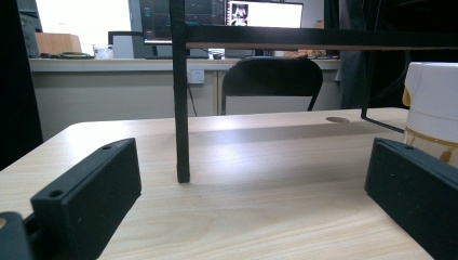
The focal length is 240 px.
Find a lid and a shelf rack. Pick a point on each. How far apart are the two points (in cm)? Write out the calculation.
Lid: at (431, 78), depth ≈ 18.0 cm
Shelf rack: at (201, 36), depth ≈ 23.2 cm
Difference across the image ≈ 19.1 cm
Depth difference = 23.2 - 18.0 = 5.2 cm
Total distance = sqrt(difference across the image^2 + depth difference^2) = sqrt(19.1^2 + 5.2^2) = 19.8 cm
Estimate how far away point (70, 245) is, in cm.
5.8
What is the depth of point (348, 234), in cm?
20.3
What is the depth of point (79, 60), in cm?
132.8
